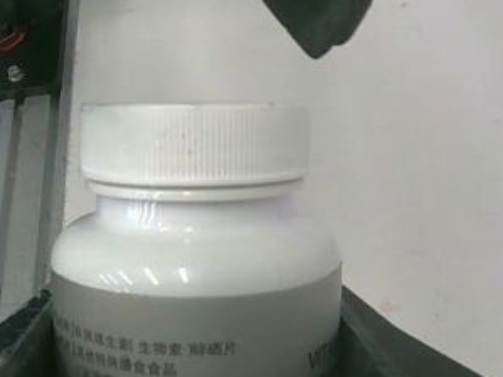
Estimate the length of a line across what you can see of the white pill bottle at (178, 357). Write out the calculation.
True span ≈ 4.6 cm
Edge pixels: (58, 357), (337, 357)
Span in the image = 337 - 58 = 279 px
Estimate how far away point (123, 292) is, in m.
0.10
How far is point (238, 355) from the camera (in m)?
0.10
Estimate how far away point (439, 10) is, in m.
0.52
